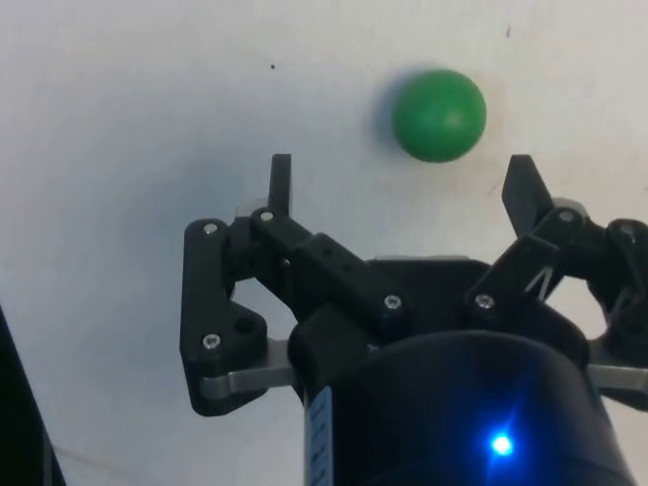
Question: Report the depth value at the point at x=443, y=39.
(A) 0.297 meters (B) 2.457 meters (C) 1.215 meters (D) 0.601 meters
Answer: (A) 0.297 meters

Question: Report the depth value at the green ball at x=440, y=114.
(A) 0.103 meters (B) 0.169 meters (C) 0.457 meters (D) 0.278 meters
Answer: (D) 0.278 meters

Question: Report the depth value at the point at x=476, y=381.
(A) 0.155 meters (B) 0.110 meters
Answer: (B) 0.110 meters

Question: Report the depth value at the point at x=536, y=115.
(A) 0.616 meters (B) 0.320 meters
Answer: (B) 0.320 meters

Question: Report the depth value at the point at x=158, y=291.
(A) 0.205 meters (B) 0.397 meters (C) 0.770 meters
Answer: (B) 0.397 meters

